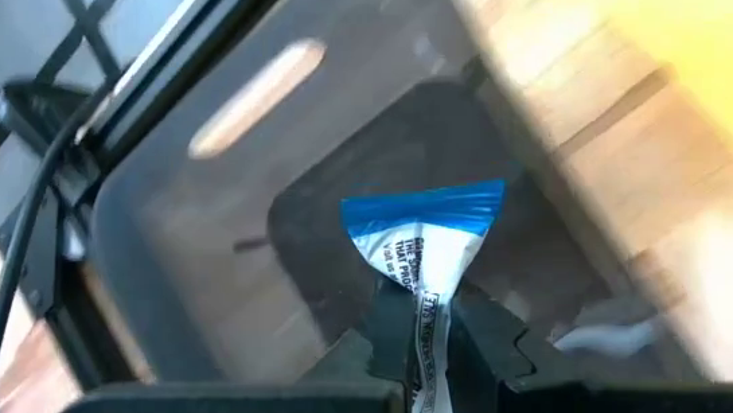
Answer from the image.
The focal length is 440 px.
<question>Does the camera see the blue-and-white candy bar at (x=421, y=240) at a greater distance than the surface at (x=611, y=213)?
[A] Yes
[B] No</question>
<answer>B</answer>
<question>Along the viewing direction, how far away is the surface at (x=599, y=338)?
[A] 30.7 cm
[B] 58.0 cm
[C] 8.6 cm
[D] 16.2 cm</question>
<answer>D</answer>
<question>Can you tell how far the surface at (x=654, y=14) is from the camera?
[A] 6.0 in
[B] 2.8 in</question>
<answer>A</answer>
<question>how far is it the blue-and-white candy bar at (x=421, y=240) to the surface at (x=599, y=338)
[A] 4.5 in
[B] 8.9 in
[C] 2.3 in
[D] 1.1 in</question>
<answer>A</answer>
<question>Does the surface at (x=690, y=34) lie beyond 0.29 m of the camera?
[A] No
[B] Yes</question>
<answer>A</answer>
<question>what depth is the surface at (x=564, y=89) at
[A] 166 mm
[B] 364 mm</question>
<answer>A</answer>
